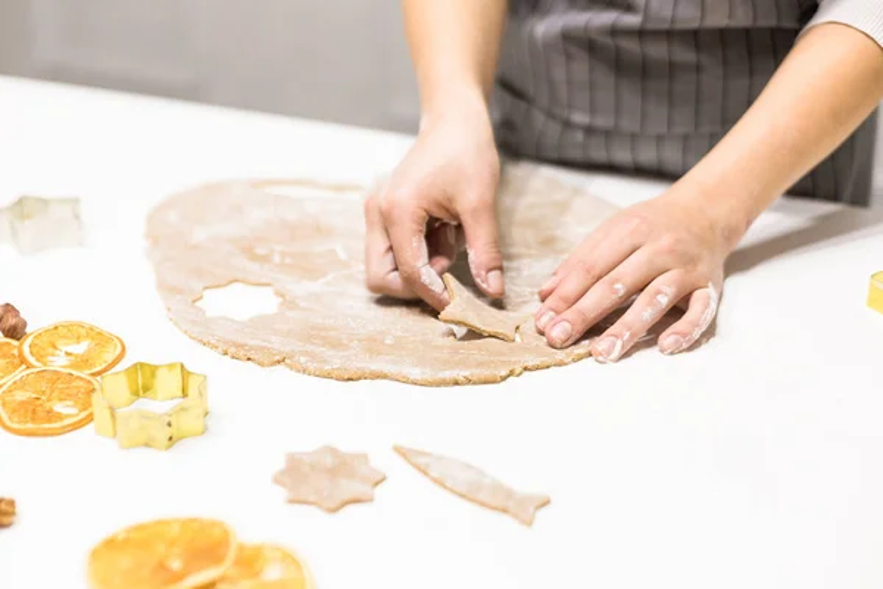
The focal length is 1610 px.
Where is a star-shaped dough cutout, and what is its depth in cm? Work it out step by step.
Location: (328, 479)
Edges: (274, 476), (384, 479)
Apparent size = sqrt((384 - 274)^2 + (479 - 476)^2) = 110 px
Actual size: about 5.5 cm
Depth = focal length * actual size / apparent size = 1610 * 5.5 / 110 = 80.5 cm
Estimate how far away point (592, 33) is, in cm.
113.9
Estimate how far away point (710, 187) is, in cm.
100.5
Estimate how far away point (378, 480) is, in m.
0.803
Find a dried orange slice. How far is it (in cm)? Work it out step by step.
Location: (72, 348)
Edges: (21, 345), (124, 351)
Apparent size = sqrt((124 - 21)^2 + (351 - 345)^2) = 103 px
Actual size: about 5.8 cm
Depth = focal length * actual size / apparent size = 1610 * 5.8 / 103 = 90.7 cm
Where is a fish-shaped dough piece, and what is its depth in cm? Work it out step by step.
Location: (474, 485)
Edges: (393, 448), (536, 511)
Apparent size = sqrt((536 - 393)^2 + (511 - 448)^2) = 156 px
Actual size: about 7.8 cm
Depth = focal length * actual size / apparent size = 1610 * 7.8 / 156 = 80.5 cm
